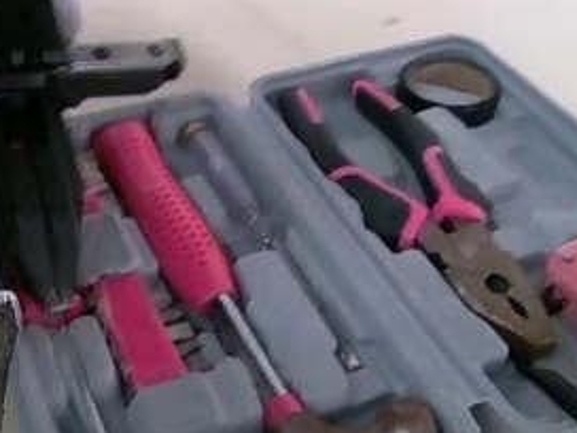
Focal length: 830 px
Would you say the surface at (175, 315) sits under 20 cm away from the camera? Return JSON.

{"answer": false}

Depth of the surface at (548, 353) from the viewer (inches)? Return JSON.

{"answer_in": 10.8}

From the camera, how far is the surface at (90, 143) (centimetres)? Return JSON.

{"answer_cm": 33.3}

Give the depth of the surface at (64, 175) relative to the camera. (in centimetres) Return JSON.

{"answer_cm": 26.4}

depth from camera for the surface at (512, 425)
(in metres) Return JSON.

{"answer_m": 0.248}

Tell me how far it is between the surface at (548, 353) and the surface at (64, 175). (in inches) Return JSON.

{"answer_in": 6.7}

